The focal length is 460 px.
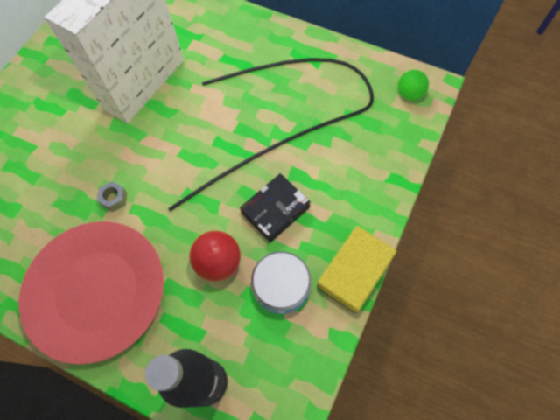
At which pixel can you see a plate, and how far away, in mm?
(91, 292), 670 mm

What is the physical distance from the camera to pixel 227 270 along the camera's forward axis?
631mm

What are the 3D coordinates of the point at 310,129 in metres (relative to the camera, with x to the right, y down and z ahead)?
(0.051, -0.136, 0.767)

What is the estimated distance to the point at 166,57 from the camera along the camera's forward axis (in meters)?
0.79

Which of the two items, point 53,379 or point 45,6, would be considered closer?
point 45,6

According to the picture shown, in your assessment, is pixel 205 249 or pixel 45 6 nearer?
pixel 205 249

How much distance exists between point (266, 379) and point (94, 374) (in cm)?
23.8

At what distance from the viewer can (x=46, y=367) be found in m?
1.45

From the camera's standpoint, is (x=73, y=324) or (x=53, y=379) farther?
(x=53, y=379)

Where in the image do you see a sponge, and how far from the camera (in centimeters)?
(355, 269), 64.6 centimeters

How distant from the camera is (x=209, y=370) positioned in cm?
49.4

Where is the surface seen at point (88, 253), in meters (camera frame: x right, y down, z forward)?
(-0.289, 0.066, 0.693)

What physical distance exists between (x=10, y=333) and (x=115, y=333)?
6.16 inches

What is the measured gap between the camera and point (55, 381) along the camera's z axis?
131.4cm

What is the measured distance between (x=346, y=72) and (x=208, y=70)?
0.25 meters

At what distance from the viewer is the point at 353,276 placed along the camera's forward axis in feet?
2.11

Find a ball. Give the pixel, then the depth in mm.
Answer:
(214, 255), 618 mm

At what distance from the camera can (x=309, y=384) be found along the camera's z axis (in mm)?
619

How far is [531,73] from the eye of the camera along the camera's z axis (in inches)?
72.83

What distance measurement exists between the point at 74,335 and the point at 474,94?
1.70 m
